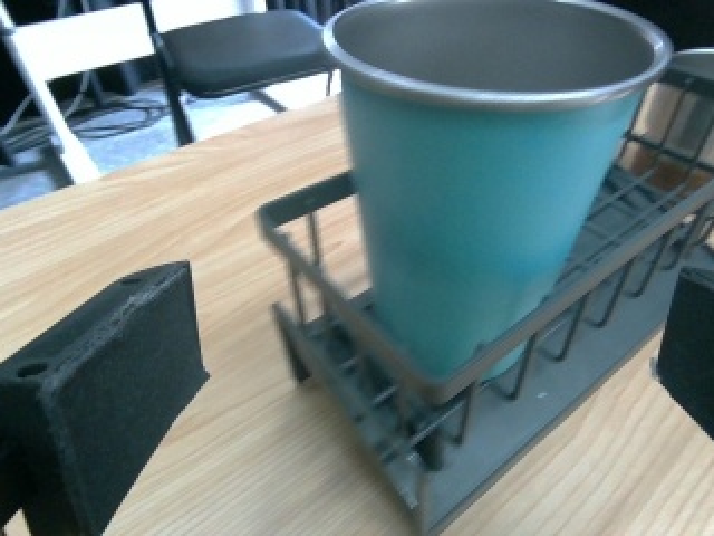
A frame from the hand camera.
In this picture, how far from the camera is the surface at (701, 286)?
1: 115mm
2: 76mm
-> 2
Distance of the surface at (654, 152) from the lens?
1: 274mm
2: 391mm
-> 1
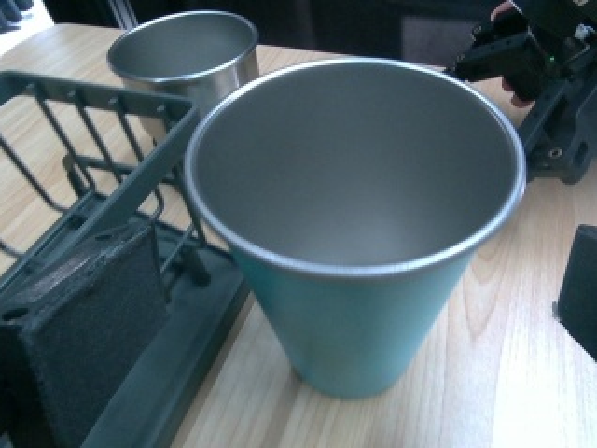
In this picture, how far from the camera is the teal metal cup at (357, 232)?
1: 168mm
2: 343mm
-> 1
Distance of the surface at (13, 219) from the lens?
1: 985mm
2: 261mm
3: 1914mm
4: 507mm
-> 2
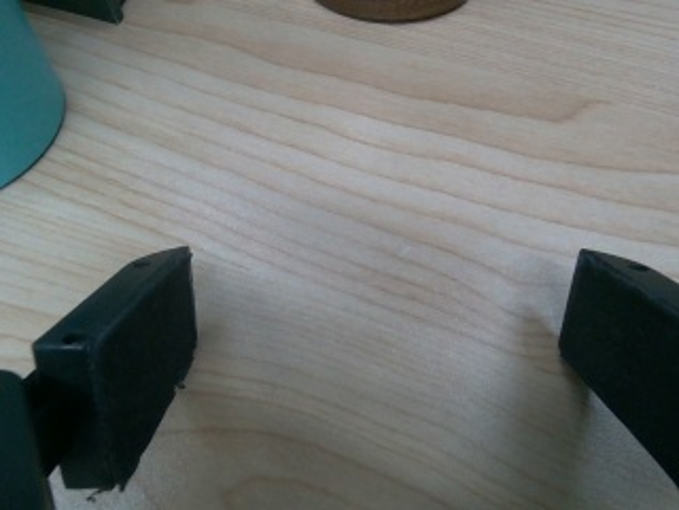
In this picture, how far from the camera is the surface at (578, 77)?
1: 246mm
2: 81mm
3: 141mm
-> 3
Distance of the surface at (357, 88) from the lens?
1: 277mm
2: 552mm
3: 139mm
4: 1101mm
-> 3
